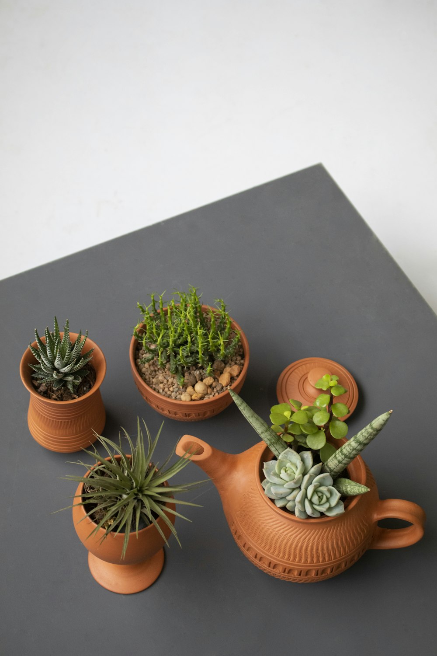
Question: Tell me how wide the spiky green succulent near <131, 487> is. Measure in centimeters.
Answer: 12.9cm

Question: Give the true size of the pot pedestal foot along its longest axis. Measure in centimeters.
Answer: 6.8cm

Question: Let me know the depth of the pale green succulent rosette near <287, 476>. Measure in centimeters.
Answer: 93.5cm

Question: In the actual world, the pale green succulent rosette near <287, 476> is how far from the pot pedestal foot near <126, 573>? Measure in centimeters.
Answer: 21.4cm

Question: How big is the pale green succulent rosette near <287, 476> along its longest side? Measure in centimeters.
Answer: 5.5cm

